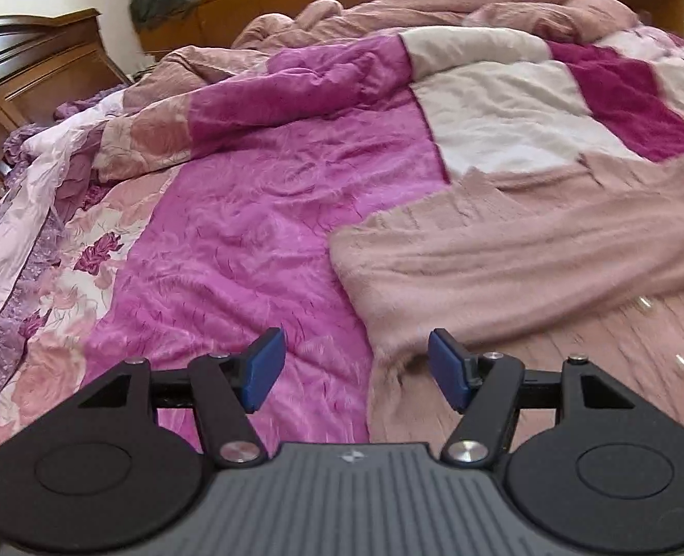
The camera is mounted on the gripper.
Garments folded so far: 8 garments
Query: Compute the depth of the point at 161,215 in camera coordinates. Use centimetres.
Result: Approx. 50.8 cm
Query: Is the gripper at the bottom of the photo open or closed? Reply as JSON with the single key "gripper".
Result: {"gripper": "open"}
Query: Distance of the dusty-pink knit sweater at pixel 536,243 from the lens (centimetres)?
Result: Approx. 31.3 cm
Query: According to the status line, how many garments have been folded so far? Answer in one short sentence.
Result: So far, 8 garments have been folded.
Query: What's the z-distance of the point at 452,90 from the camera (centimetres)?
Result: Approx. 55.3 cm
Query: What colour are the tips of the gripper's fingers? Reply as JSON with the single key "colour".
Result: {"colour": "blue"}
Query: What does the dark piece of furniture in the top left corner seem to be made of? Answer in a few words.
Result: Dark brown wood
